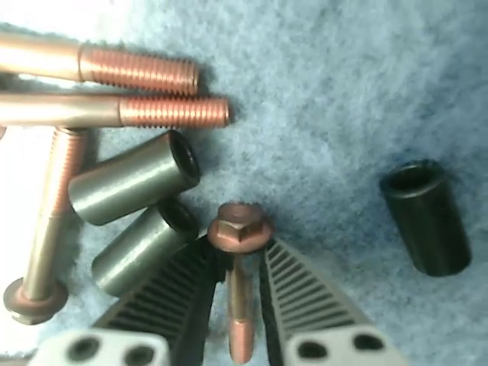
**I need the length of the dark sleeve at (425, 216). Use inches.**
about 1.5in

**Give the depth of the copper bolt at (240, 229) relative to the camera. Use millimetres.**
about 105mm

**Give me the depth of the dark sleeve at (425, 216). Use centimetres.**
about 10.1cm

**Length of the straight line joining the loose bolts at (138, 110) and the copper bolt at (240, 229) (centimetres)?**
about 4.6cm

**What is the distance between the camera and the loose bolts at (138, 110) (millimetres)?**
about 99mm

